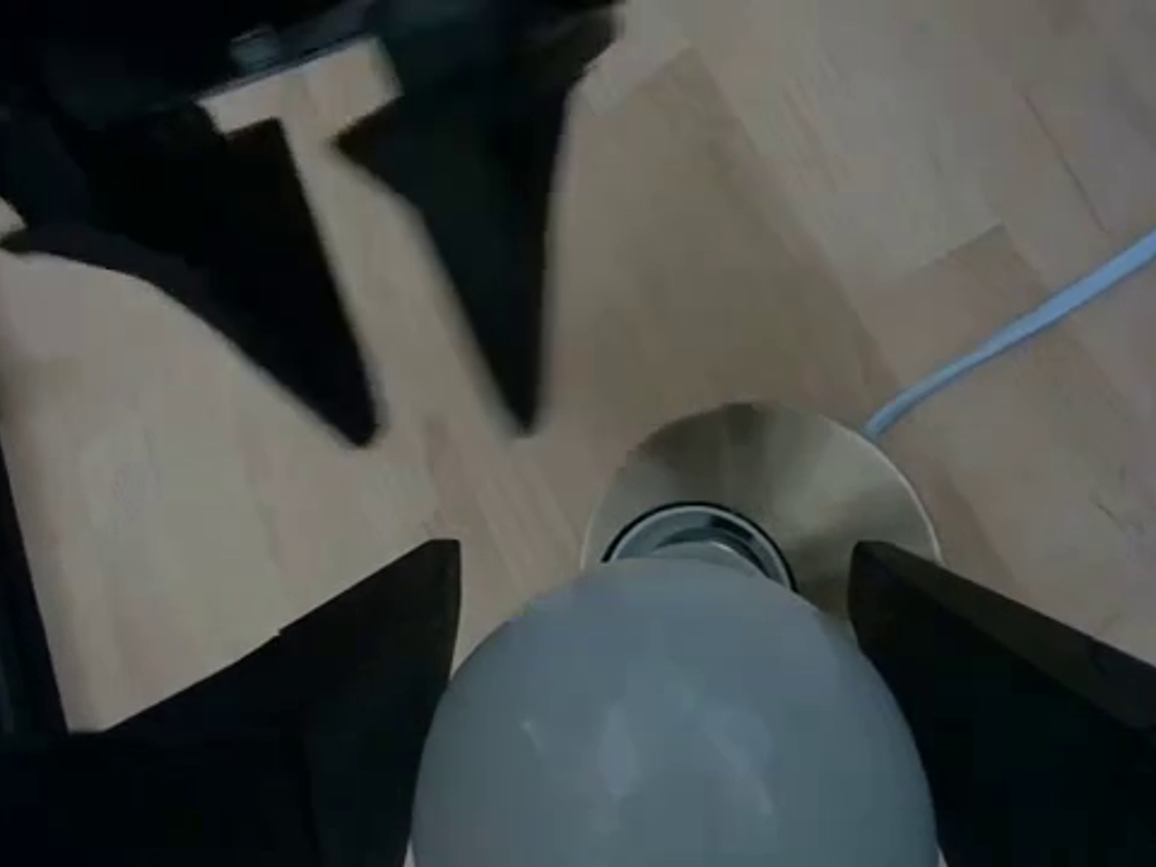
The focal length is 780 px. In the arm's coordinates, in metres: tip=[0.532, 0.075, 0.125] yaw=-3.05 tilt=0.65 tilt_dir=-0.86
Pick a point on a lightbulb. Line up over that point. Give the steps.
Lightbulb: at (673, 721)
Going straight down, the gripper lands at: (665, 574)
Gap right in the picture ≈ 0.012 m
Gap up in the picture ≈ -0.014 m
Picture right, in the arm's axes = (cos(yaw), sin(yaw)) = (cos(-3.05), sin(-3.05)) = (-0.996, -0.091)
Picture up, in the arm's axes = (-sin(yaw), cos(yaw)) = (0.091, -0.996)
Move = gap right × picture right + gap up × picture up = 0.012 × (-0.996, -0.091) + (-0.014) × (0.091, -0.996) = (-0.013, 0.013) m
New position = tip + move = (0.532, 0.075) + (-0.013, 0.013) = (0.519, 0.088) m
Length of the move = √((-0.013)² + 0.013²) = 0.018 m
Lined up before the move (within 0.02 m)? 0.018 < 0.02, so yes
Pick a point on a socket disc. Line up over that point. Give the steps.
Socket disc: at (762, 482)
Going straight down, the gripper lands at: (665, 574)
Gap right in the picture ≈ -0.011 m (measured in the arm's xy plane; from this camera angle, the point appears right of the landing spot)
Gap up in the picture ≈ 0.026 m
Picture right, in the arm's axes = (cos(yaw), sin(yaw)) = (cos(-3.05), sin(-3.05)) = (-0.996, -0.091)
Picture up, in the arm's axes = (-sin(yaw), cos(yaw)) = (0.091, -0.996)
Move = gap right × picture right + gap up × picture up = -0.011 × (-0.996, -0.091) + 0.026 × (0.091, -0.996) = (0.013, -0.025) m
New position = tip + move = (0.532, 0.075) + (0.013, -0.025) = (0.545, 0.050) m
Length of the move = √(0.013² + (-0.025)²) = 0.028 m
Lined up before the move (within 0.02 m)? 0.028 ≥ 0.02, so no
